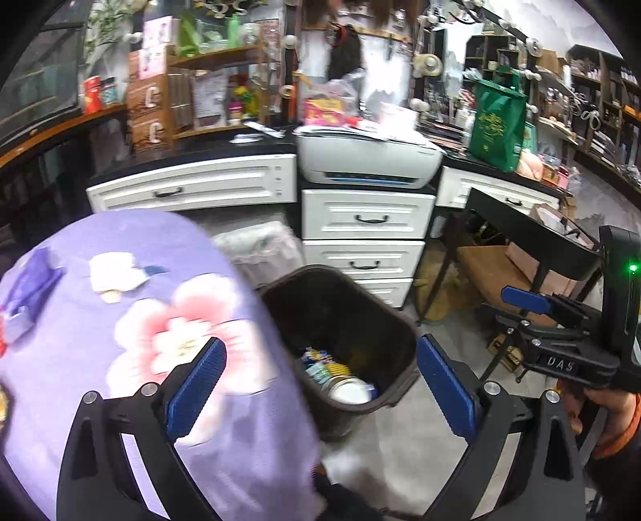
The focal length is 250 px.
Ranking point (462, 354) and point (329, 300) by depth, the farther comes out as point (462, 354).
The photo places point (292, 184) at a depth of 0.66m.
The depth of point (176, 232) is 0.30m.
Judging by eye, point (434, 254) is 1.06m from the camera.
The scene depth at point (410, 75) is 0.76m.
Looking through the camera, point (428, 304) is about 0.96m away.
